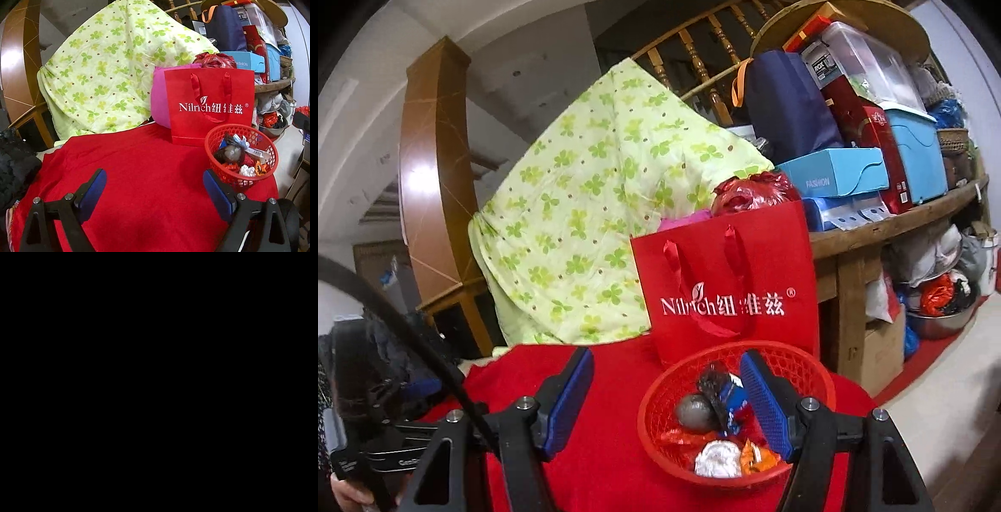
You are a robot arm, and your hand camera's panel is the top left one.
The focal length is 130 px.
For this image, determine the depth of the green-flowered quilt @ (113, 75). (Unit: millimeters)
998 millimeters
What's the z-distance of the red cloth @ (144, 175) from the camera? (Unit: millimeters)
453 millimeters
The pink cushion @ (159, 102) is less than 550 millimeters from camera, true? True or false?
False
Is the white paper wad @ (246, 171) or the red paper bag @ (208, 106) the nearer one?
The white paper wad
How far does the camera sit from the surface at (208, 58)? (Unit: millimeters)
497 millimeters
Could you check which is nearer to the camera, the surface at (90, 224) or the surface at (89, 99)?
The surface at (90, 224)
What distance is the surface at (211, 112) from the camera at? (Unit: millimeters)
457 millimeters
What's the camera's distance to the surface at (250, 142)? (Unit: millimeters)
356 millimeters
